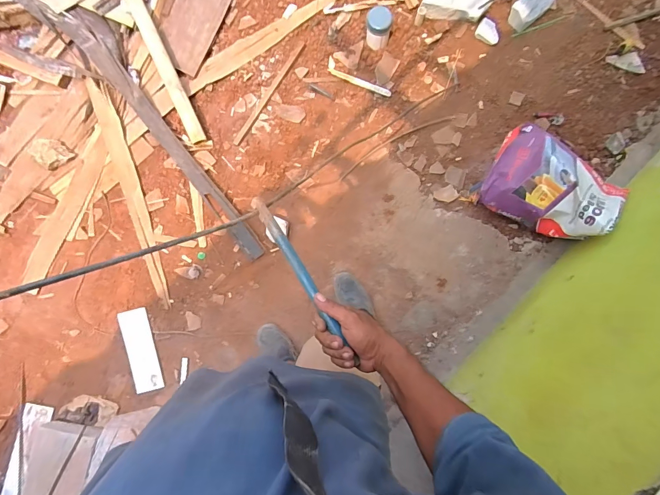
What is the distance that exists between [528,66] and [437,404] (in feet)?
5.147

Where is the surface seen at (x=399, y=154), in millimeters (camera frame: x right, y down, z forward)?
(275, -364, 1431)

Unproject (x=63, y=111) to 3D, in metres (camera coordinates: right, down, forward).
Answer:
(-0.962, -0.489, 1.382)

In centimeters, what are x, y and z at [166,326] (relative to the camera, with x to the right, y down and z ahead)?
(-58.4, 28.3, 132.5)

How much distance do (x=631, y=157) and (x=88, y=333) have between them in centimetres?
219.3

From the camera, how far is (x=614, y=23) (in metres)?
1.529

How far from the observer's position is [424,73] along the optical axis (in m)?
1.464

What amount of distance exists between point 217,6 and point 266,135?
54.2 centimetres

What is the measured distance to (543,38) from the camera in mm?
1527

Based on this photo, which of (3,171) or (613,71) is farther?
(613,71)

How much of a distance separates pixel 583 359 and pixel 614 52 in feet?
4.703

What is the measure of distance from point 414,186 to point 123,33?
1225mm

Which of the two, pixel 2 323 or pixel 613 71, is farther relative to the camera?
pixel 613 71

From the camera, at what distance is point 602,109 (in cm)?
149.5

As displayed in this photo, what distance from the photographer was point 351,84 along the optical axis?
145.7cm

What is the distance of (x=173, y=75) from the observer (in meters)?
1.343

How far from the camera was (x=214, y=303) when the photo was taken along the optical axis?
1341 mm

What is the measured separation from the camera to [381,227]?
4.505 feet

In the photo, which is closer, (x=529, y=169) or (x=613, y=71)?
(x=529, y=169)

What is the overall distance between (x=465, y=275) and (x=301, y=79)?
98.4cm

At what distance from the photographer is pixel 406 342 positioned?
131.6cm
